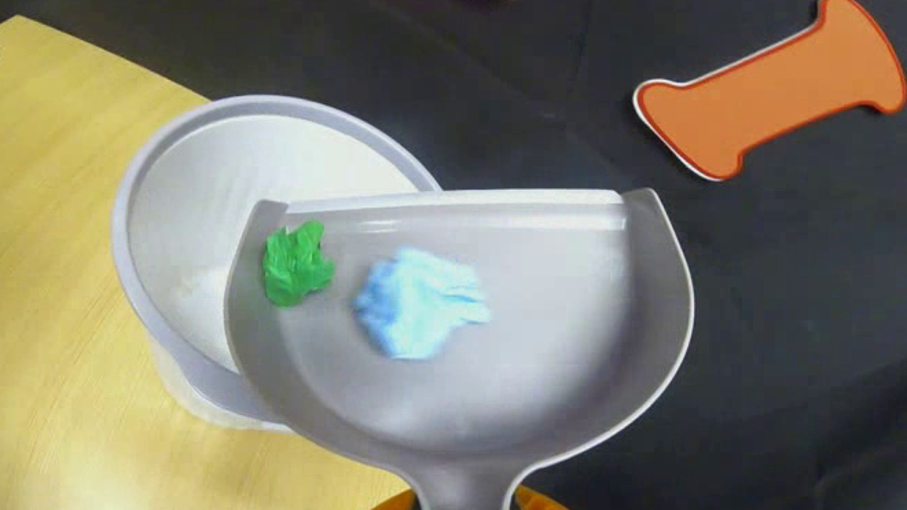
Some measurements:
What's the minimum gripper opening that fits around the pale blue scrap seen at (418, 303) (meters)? 0.050 m
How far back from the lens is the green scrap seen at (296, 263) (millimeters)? 165 mm
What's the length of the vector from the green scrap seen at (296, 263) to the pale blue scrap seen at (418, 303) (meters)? 0.052 m
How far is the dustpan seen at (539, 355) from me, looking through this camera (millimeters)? 164 mm
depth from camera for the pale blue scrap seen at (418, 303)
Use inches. 6.4 in
